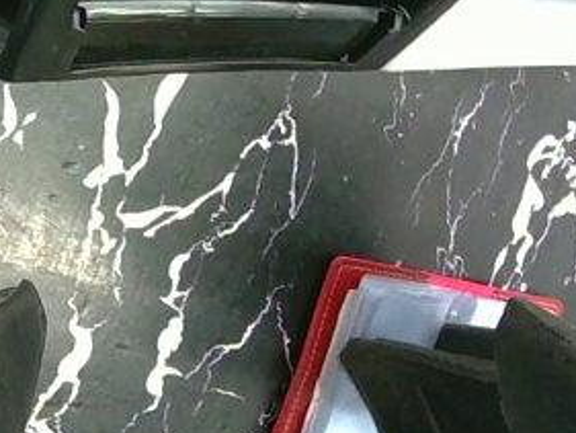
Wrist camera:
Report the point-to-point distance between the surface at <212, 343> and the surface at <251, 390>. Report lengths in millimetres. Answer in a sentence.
The vector from the surface at <212, 343> to the surface at <251, 390> has a length of 30 mm.
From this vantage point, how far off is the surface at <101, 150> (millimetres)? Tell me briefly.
The surface at <101, 150> sits 241 mm from the camera.
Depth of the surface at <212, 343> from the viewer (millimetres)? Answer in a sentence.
The estimated depth of the surface at <212, 343> from the camera is 289 mm.
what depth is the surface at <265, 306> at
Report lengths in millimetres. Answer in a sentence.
Along the camera's viewing axis, the surface at <265, 306> is 298 mm out.
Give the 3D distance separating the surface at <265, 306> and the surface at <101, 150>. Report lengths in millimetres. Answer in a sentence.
From the surface at <265, 306> to the surface at <101, 150> it is 91 mm.
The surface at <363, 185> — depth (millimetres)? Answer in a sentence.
The estimated depth of the surface at <363, 185> from the camera is 309 mm.
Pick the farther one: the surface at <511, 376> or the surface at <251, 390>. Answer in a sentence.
Of the surface at <511, 376> and the surface at <251, 390>, the one farther from the camera is the surface at <251, 390>.
